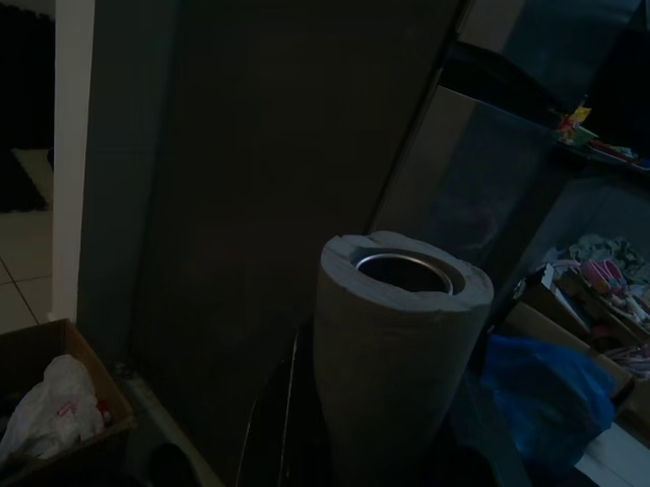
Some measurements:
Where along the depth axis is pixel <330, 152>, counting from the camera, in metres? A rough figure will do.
roughly 0.49 m

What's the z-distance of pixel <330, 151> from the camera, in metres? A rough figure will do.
roughly 0.49 m

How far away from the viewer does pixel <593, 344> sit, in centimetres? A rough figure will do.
roughly 116 cm

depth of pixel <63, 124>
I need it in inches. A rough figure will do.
roughly 28 in

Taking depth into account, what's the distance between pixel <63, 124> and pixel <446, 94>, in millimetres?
roughly 651 mm

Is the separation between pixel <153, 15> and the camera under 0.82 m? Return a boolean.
true

